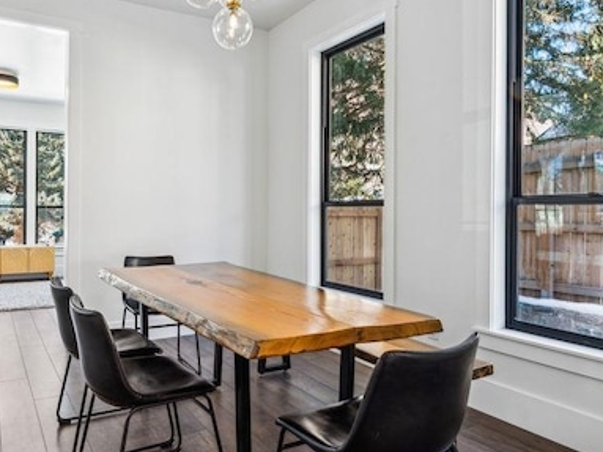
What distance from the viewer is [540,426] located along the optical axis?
2.73 m

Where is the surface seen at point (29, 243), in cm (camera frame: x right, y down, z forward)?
(-440, 28, 743)

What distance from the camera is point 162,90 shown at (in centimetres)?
428

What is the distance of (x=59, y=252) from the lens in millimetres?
7496

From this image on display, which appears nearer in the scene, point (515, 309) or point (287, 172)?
point (515, 309)

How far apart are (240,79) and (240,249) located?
1.65m

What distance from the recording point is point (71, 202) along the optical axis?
3784 millimetres

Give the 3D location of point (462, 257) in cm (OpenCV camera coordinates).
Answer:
(93, 19, 311)

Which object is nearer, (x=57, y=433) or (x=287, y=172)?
(x=57, y=433)

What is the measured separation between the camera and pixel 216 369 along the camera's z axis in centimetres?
320

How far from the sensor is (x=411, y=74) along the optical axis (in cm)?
340

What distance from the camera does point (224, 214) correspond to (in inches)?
183

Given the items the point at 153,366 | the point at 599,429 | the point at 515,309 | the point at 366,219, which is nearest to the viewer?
the point at 153,366

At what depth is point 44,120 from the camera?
7.60 meters

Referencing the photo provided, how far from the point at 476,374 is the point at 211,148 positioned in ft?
10.3

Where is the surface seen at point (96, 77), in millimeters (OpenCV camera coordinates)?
(-1708, -1235, 3909)

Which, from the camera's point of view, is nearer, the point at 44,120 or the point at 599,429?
the point at 599,429

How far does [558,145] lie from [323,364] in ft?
6.87

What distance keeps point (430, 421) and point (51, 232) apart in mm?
7725

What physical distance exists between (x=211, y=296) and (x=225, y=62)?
10.3ft

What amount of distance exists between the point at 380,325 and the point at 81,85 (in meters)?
3.28

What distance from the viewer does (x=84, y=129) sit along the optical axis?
384 cm

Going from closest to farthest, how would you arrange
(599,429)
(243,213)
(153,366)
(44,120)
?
1. (153,366)
2. (599,429)
3. (243,213)
4. (44,120)
